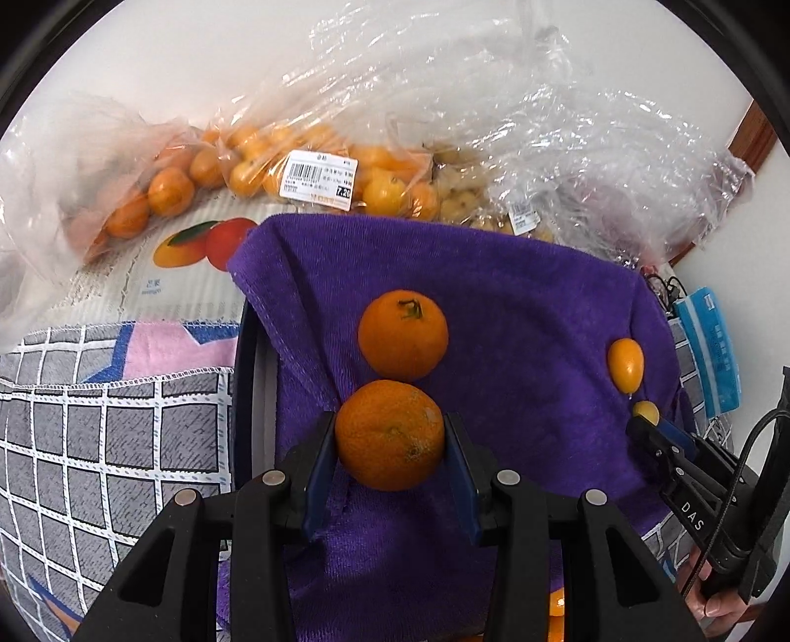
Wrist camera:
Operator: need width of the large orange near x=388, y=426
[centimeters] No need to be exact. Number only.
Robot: 4
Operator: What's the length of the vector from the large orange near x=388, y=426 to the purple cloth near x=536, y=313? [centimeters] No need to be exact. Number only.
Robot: 15
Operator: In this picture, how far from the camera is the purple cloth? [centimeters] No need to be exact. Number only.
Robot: 19
